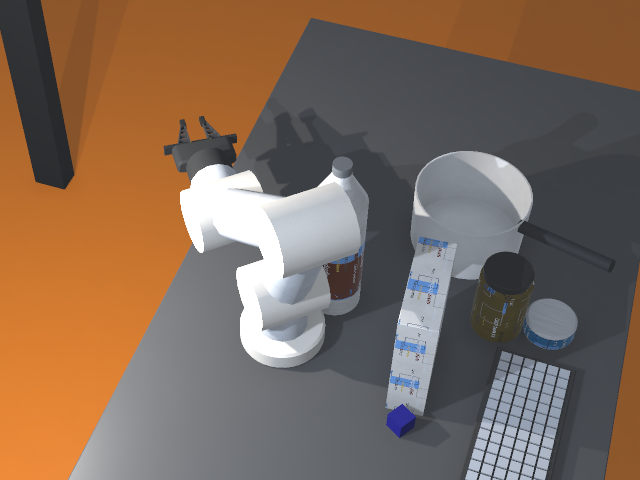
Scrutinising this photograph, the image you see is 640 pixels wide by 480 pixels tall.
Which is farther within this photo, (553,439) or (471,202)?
(471,202)

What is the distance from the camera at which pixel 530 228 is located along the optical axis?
180.2cm

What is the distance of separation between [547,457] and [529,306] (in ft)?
0.895

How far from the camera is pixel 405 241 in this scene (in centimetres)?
193.0

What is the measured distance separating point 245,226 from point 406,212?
0.473m

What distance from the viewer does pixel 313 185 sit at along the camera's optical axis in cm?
201.2

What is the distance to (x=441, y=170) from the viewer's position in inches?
76.19

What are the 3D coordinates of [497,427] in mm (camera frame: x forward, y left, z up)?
(1666, -270, -285)

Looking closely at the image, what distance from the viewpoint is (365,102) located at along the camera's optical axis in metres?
2.166

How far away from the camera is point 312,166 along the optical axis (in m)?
2.044

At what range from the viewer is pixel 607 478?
234.4 cm

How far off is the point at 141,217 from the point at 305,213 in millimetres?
1414

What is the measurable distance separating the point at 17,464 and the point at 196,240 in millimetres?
864

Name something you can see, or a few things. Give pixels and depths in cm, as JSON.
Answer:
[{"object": "cube", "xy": [400, 420], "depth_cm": 165.3}, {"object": "box", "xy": [420, 324], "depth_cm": 153.6}]

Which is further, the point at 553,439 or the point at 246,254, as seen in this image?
the point at 246,254

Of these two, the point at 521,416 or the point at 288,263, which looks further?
the point at 521,416

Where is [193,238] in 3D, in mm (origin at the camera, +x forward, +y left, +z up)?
(1766, 204, 2)

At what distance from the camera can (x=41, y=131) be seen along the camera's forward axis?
2.699 meters
